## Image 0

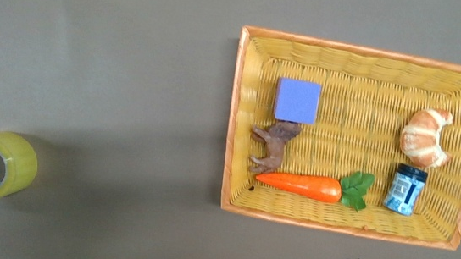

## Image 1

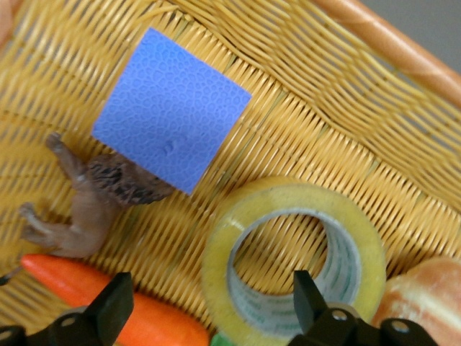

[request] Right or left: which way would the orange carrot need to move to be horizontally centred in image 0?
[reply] left
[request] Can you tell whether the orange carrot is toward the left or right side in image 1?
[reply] left
